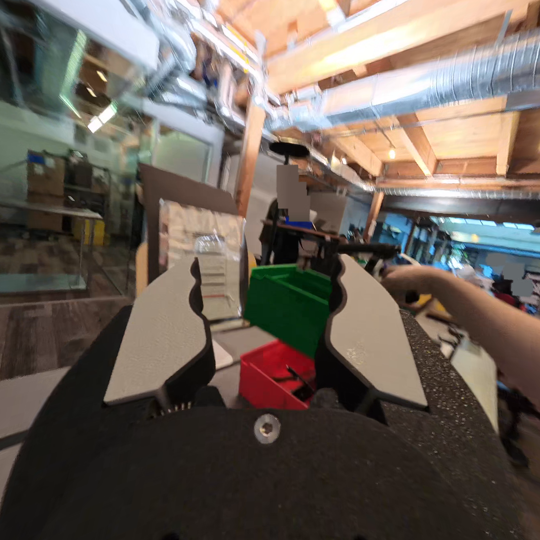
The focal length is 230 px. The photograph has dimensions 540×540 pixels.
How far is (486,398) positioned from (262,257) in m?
3.04

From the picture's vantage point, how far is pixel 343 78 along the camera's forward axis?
297.3 centimetres

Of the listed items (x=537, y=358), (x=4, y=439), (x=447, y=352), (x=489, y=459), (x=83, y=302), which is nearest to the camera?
(x=489, y=459)

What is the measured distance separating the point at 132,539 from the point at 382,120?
481.9cm

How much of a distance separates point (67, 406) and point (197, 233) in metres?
0.55

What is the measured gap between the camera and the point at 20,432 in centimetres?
37.9

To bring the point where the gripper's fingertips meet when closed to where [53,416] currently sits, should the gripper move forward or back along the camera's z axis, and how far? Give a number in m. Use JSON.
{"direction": "back", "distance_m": 0.090}

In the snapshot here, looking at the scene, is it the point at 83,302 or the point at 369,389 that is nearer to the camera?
the point at 369,389

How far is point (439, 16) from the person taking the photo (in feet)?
5.49

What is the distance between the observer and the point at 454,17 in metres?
1.65

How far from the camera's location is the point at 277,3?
240.5 cm

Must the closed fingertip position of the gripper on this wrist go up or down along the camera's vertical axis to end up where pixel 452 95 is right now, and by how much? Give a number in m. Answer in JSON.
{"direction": "up", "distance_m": 1.541}

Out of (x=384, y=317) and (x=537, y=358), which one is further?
(x=537, y=358)

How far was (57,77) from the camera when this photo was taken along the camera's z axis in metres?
3.65

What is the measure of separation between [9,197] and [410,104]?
631.6 cm

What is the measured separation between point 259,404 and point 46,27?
4.44m

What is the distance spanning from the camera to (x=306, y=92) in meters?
2.79

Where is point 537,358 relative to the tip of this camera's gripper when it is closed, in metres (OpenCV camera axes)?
(0.336, 0.120, 0.140)

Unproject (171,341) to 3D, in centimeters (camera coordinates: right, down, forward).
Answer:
(-3.2, 2.3, 7.3)

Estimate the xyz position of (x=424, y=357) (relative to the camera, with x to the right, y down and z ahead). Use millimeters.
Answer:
(48, 27, 70)

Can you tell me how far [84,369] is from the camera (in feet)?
0.21

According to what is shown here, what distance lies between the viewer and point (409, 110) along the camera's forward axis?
233.1cm

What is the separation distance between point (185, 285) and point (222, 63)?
3.85 metres

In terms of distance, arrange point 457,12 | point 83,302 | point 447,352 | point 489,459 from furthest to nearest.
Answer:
point 83,302
point 457,12
point 447,352
point 489,459

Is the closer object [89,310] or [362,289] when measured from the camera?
[362,289]

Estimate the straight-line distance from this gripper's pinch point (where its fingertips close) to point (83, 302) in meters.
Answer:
2.94

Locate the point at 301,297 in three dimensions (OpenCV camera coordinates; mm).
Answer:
(51, 44, 363)
